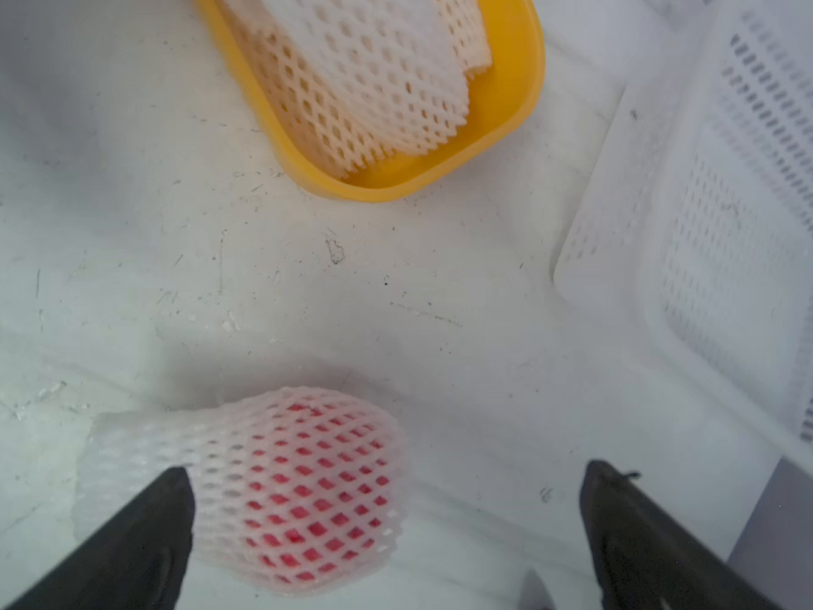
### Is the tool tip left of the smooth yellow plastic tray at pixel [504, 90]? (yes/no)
Yes

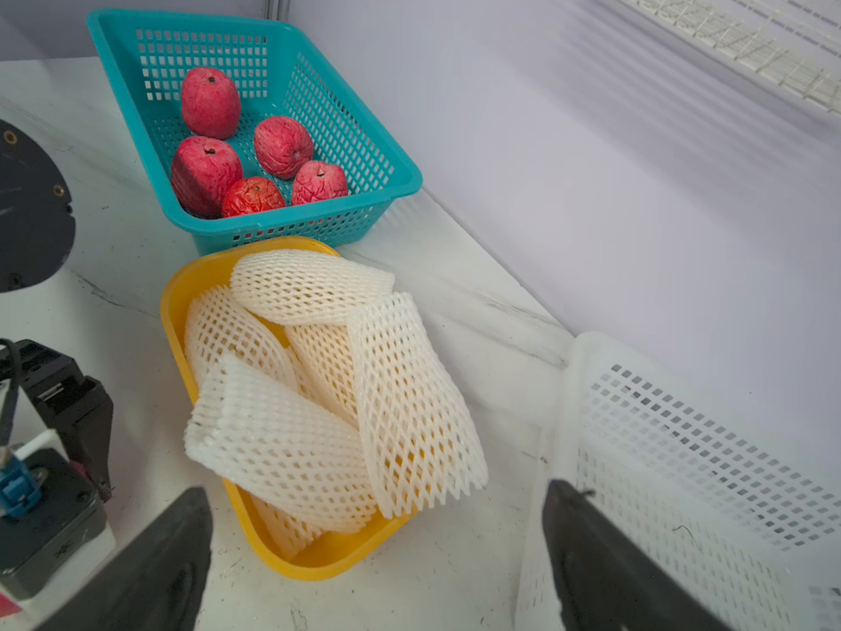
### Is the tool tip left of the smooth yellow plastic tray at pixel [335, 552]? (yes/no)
No

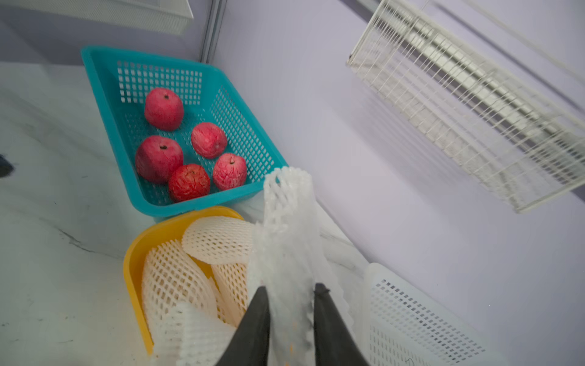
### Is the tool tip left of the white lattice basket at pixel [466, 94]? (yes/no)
Yes

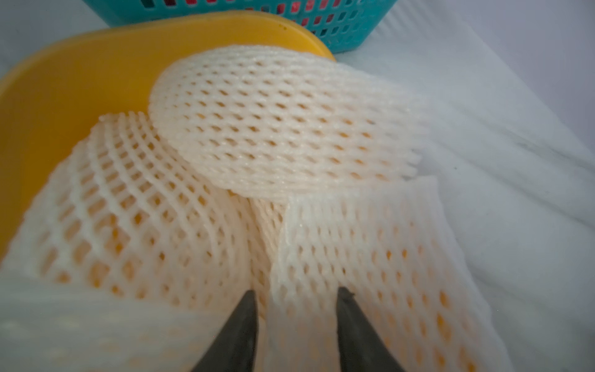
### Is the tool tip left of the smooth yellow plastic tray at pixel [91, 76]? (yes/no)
No

